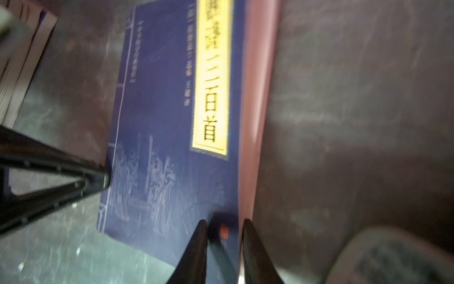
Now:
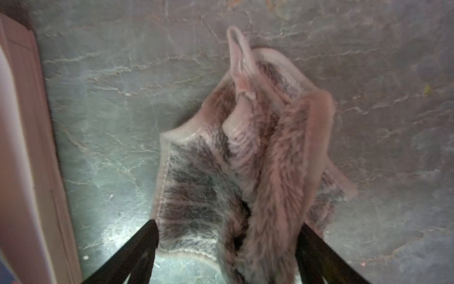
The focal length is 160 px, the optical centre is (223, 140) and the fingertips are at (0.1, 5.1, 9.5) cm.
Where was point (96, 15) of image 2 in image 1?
[317, 56]
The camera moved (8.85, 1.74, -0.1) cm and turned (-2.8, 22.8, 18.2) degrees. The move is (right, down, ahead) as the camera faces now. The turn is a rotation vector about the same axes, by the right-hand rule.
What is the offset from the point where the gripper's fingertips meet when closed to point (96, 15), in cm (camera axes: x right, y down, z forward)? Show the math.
Match in image 1: (317, 56)
Lens distortion: small
Without the rotation = (317, 56) rotated by (2.8, -22.8, -18.2) degrees = (219, 41)
Shift in x = 219 - 96 = 123 px
Pixels from centre = 219 - 223 = -4 px
Depth = (focal length × move right - pixels from centre × move ahead) / shift = (160 × 8.85 - (-4) × (-0.1)) / 123 = (1416 - 0.4) / 123 = 1415.6 / 123 = 11.5 cm
Right of the camera ≈ -9.3 cm
Down from the camera ≈ -8.4 cm
Offset = (right, down, depth) - fingertips = (-9.3, -8.4, 11.5) - (0.1, 5.1, 9.5) = (-9.4, -13.5, 2.0) cm
Would closing now pinch that exact spot? no
